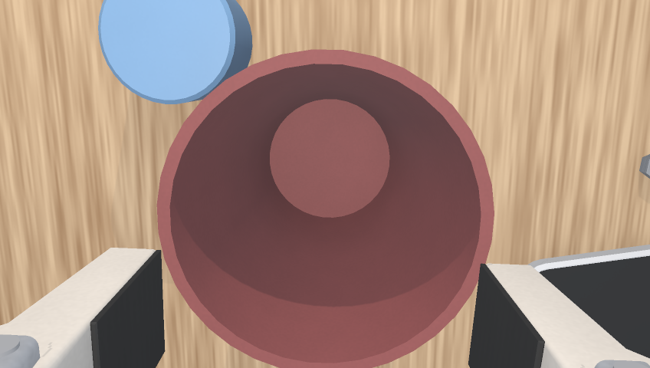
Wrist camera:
Is the cup near (325,211) farther from the camera than the cylinder near (174,46)? (yes/no)
Answer: Yes
Report the depth value at the point at (318,238). Measure in m. Just the number.
Answer: 0.187
Work out how far the point at (389,8) is from the point at (552,227). Measure in m. Just the number.
Answer: 0.111
So how far away from us is the point at (500,192) in this picture (m)? Just the number.
Answer: 0.207
Taking depth into account, what's the distance between the point at (500,192) and the cylinder near (174,46) (m)? Just the number.
Answer: 0.137
